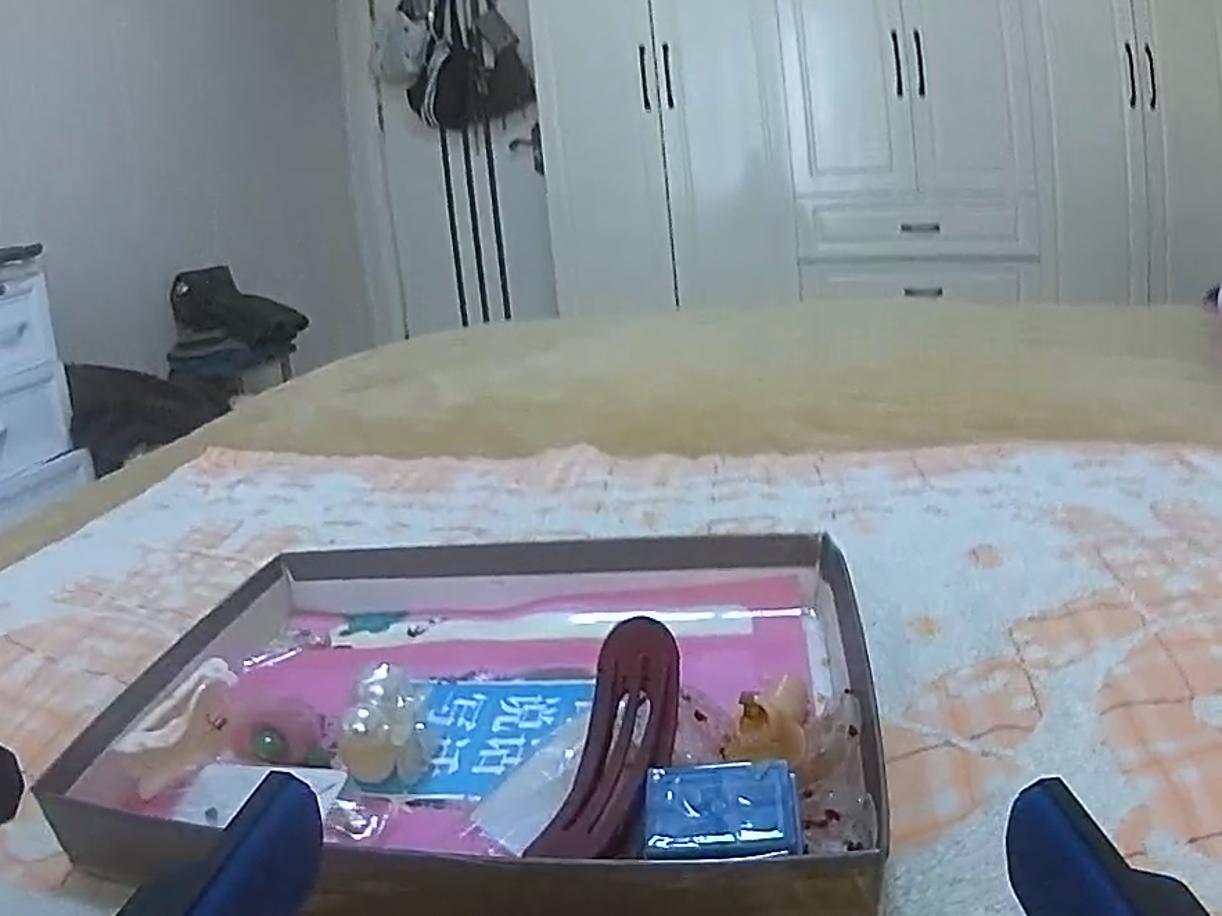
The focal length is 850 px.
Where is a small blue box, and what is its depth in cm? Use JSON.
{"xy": [698, 812], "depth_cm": 22.6}
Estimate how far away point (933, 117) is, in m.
2.325
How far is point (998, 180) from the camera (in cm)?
236.0
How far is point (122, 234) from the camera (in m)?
1.928
